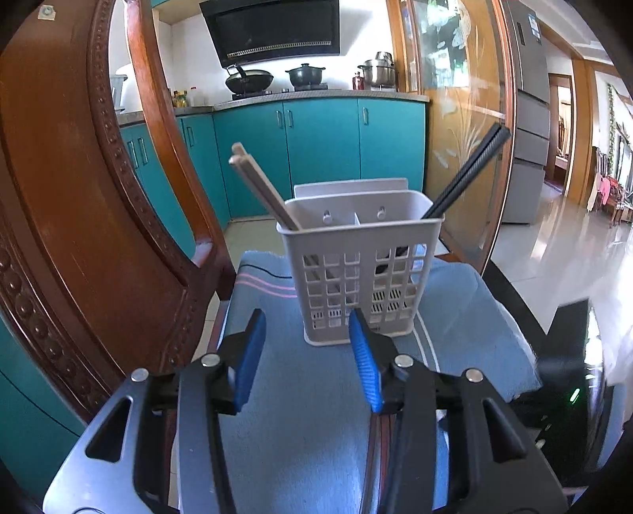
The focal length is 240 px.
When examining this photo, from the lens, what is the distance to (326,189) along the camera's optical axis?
24.7 centimetres

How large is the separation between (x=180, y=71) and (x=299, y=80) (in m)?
1.081

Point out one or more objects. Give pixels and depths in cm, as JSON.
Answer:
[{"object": "white utensil basket", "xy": [362, 273], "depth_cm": 21.4}]

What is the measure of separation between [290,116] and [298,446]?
143.8 centimetres

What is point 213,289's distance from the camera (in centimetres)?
28.6

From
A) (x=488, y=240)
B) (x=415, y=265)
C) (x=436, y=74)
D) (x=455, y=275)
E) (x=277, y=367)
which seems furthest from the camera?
(x=436, y=74)

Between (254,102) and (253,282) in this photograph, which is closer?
(253,282)

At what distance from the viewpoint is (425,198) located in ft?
0.733

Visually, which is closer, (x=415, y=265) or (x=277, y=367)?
(x=415, y=265)

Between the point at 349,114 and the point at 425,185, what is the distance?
0.681 m

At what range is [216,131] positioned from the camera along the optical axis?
1.265 metres

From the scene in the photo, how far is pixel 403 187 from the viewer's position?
243mm

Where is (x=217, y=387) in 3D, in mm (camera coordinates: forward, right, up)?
(67, -29, -43)

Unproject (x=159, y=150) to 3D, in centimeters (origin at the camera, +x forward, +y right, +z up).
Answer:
(24.3, -18.2, 13.1)

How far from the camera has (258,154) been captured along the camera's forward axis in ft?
4.450

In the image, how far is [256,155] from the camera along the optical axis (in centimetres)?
135.9

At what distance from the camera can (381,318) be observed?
25.0 cm

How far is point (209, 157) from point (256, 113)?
0.371 metres
